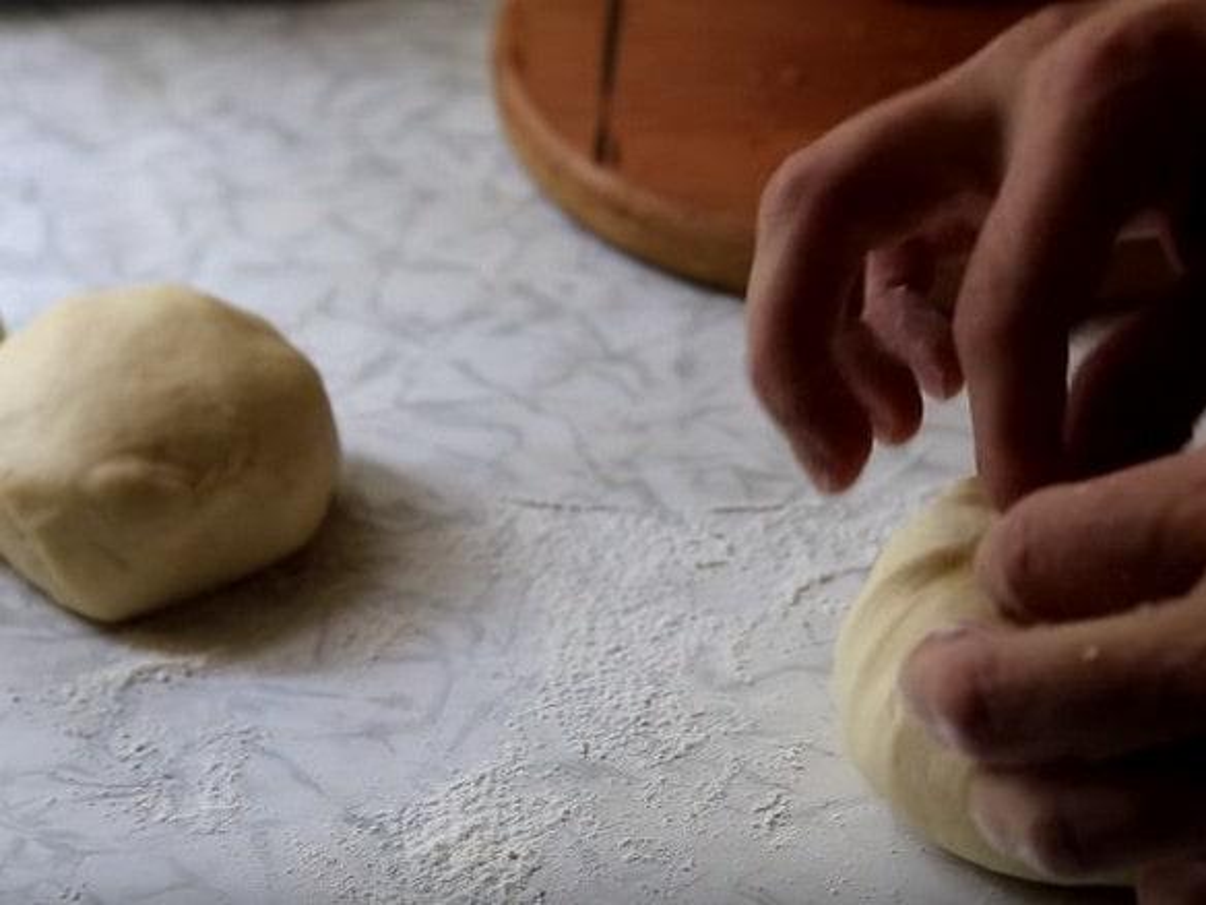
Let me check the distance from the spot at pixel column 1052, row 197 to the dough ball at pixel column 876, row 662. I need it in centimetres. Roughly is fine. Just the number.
14
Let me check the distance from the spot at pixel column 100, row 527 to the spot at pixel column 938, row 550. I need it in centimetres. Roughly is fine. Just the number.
19
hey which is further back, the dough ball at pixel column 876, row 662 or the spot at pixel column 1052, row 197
dough ball at pixel column 876, row 662
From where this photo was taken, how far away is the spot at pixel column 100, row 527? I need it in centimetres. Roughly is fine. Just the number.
60
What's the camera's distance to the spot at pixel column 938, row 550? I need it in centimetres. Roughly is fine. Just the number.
57
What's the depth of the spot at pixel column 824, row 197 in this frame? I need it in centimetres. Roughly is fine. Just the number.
49
